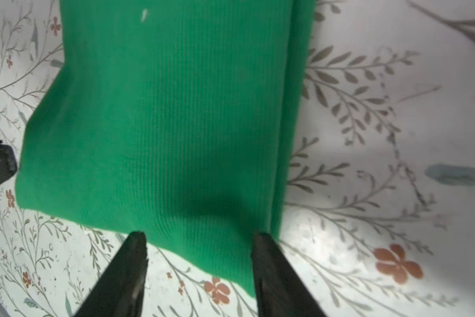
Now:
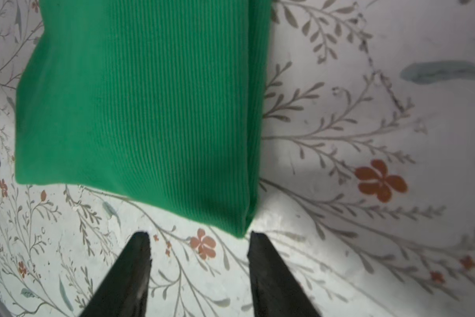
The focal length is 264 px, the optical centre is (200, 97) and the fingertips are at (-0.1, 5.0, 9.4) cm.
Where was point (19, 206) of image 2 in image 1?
[27, 219]
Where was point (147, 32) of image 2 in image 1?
[183, 103]
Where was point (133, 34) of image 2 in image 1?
[168, 100]
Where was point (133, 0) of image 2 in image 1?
[172, 67]
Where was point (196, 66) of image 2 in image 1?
[229, 140]
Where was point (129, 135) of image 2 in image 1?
[159, 198]
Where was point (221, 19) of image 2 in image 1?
[257, 99]
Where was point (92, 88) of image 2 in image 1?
[121, 145]
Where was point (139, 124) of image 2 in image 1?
[166, 187]
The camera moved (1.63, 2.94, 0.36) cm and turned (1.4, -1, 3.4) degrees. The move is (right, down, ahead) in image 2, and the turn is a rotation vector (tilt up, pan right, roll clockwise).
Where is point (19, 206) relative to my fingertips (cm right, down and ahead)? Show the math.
In image 1: (27, 219)
Lens distortion: small
Corrected for the turn = (27, 219) rotated by (-1.4, 1, -3.4) degrees = (39, 235)
Disparity in y = 235 − 206 = 29 px
Pixels from centre = 235 − 97 = 138 px
Depth = (focal length × move down − pixels from centre × move ahead) ÷ disparity = (264 × 2.94 − 138 × 0.36) ÷ 29 = (776.16 − 49.68) ÷ 29 = 726.48 ÷ 29 = 25.1 cm
Right of the camera ≈ -17.2 cm
Down from the camera ≈ 9.7 cm
Offset = (right, down, depth) − fingertips = (-17.2, 9.7, 25.1) − (-0.1, 5.0, 9.4) = (-17.1, 4.7, 15.7) cm
Would the fingertips close on that exact spot? no
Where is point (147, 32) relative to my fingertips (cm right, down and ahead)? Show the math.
In image 1: (183, 103)
Lens distortion: small
Corrected for the turn = (183, 103) rotated by (-1.4, 1, -3.4) degrees = (188, 110)
Disparity in y = 110 − 32 = 78 px
Pixels from centre = 110 − 97 = 13 px
Depth = (focal length × move down − pixels from centre × move ahead) ÷ disparity = (264 × 2.94 − 13 × 0.36) ÷ 78 = (776.16 − 4.68) ÷ 78 = 771.48 ÷ 78 = 9.9 cm
Right of the camera = (x − centre x) × depth ÷ focal length = (147 − 200) × 9.9 ÷ 264 = -2.0 cm
Down from the camera = (y − centre y) × depth ÷ focal length = (32 − 97) × 9.9 ÷ 264 = -2.4 cm
Offset = (right, down, depth) − fingertips = (-2.0, -2.4, 9.9) − (-0.1, 5.0, 9.4) = (-1.9, -7.4, 0.5) cm
Would the fingertips close on that exact spot? no
